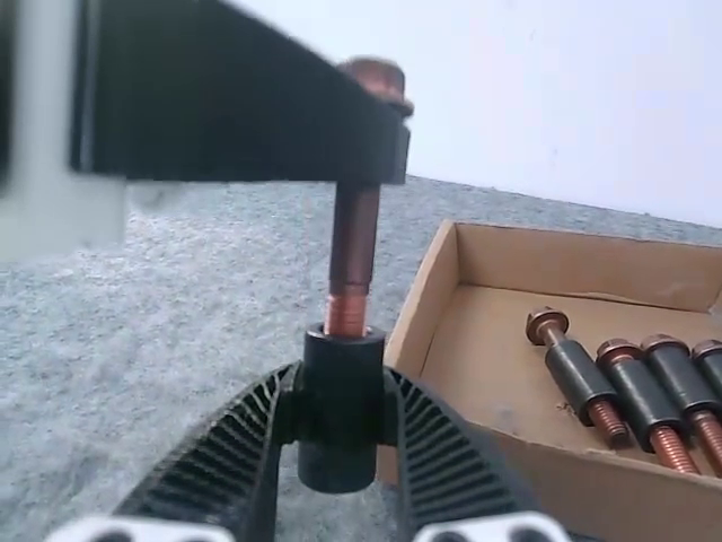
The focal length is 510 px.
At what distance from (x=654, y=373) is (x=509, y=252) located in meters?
0.097

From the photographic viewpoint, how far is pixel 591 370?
212mm

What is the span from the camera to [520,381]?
231 millimetres

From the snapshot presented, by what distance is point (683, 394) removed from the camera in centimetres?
19.9

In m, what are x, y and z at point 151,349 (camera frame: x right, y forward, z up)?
(-0.111, 0.257, -0.039)

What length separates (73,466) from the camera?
0.195 m

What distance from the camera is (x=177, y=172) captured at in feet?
0.198

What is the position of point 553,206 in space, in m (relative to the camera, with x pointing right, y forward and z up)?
(0.146, 0.409, 0.053)

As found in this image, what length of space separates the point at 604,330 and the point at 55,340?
11.10 inches

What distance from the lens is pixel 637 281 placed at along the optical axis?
26.6cm

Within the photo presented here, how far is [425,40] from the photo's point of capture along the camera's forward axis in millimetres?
420

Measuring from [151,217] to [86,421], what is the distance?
0.222 meters

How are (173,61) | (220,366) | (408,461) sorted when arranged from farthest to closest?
1. (220,366)
2. (408,461)
3. (173,61)

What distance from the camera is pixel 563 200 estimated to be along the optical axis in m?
0.418

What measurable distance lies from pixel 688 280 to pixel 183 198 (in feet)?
1.236

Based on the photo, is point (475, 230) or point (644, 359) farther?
point (475, 230)

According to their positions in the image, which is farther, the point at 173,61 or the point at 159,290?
the point at 159,290

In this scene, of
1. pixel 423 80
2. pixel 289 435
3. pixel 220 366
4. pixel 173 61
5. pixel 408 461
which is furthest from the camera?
pixel 423 80

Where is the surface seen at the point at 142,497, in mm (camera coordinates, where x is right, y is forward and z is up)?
(-35, 77, -34)

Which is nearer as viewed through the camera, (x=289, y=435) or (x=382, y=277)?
(x=289, y=435)

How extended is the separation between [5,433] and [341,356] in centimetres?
18.4

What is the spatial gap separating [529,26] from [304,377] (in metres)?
0.356

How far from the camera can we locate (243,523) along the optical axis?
0.075m
